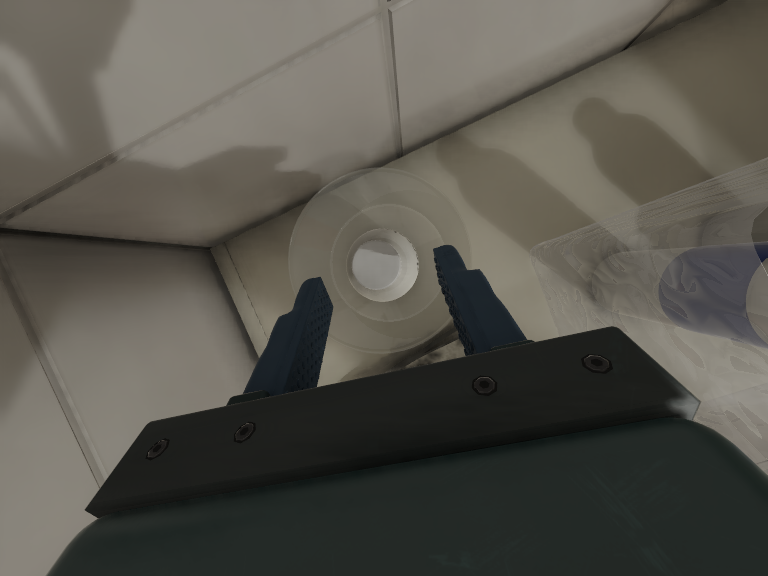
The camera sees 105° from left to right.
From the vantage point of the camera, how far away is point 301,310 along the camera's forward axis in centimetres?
12.5

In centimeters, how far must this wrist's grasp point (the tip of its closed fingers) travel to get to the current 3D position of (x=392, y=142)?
14.0

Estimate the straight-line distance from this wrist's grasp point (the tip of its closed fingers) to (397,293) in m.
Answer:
0.055

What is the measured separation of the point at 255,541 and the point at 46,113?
5.82 inches

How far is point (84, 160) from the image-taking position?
127 millimetres

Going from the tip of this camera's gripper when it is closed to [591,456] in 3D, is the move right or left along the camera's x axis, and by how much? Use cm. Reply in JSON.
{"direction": "right", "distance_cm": 3.1}

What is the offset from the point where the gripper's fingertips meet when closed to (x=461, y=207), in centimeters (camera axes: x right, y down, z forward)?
(7.0, -6.6, 10.8)

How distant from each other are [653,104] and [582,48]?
82mm

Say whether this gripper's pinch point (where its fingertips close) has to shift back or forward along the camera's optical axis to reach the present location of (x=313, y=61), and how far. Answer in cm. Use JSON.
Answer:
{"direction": "back", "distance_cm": 2.6}

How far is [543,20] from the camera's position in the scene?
0.166 m

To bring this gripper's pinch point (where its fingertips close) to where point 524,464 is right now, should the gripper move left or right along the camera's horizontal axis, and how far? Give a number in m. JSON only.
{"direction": "right", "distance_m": 0.022}

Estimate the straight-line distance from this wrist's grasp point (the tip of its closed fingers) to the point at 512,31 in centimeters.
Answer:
15.5

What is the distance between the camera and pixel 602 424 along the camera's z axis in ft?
0.155

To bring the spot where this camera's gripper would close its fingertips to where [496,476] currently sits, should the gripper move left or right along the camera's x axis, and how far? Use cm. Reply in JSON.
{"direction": "right", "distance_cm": 1.8}

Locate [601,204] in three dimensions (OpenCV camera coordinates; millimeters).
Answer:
(183, -70, 250)

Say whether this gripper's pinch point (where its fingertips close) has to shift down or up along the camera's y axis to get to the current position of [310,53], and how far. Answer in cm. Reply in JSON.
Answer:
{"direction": "up", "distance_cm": 9.2}

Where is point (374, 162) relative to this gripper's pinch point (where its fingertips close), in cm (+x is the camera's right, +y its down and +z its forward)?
(-0.7, -10.6, 10.8)

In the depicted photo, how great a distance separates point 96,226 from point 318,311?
156mm

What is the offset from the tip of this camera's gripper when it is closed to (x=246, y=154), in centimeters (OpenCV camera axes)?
(-7.7, -7.2, 1.8)

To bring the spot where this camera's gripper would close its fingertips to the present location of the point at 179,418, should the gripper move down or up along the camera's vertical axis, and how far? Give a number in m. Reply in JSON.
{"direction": "down", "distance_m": 0.036}
